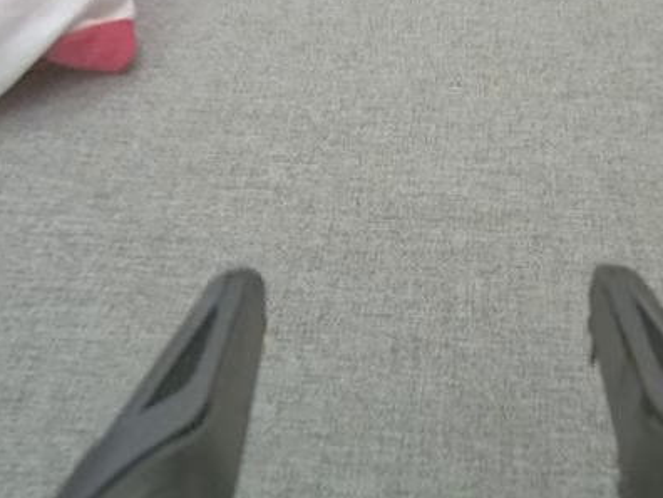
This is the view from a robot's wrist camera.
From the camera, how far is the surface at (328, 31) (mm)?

258 mm

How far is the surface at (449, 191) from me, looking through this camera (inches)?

7.9 in

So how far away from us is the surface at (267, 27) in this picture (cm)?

26.1 cm

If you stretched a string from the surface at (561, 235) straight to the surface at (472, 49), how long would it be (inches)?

3.2 in

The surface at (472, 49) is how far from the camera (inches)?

9.7 in

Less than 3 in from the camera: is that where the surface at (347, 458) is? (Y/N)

N

